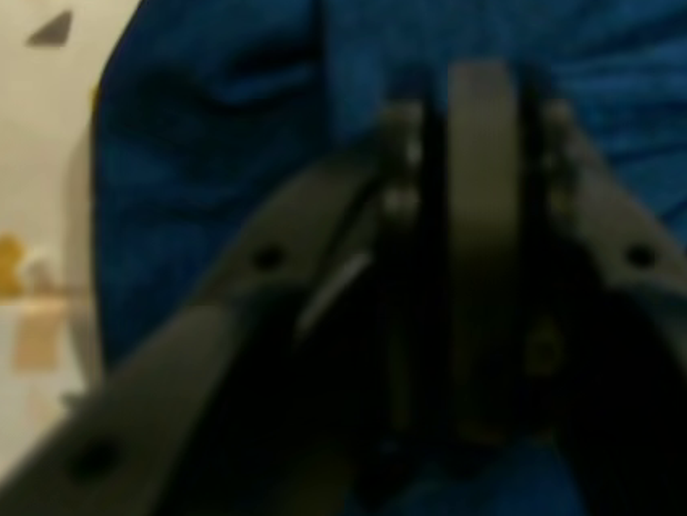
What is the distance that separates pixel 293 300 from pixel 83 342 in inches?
4.10

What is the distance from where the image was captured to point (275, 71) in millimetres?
168

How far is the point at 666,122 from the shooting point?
15.0cm

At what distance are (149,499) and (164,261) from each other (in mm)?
112

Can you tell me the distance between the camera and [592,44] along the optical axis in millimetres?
148

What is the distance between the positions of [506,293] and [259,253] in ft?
0.09

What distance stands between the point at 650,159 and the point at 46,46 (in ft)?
0.38

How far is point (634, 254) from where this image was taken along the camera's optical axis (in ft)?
0.28

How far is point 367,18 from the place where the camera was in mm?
159

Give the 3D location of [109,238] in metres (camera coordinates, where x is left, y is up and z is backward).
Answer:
(0.043, 0.004, -0.174)

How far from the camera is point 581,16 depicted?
149 mm

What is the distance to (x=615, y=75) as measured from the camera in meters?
0.14

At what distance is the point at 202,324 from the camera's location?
0.268ft

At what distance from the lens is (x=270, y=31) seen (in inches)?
6.47

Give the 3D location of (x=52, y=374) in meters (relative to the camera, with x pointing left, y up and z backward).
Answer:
(0.053, -0.021, -0.176)

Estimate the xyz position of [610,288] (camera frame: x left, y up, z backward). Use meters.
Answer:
(-0.025, -0.003, -0.081)
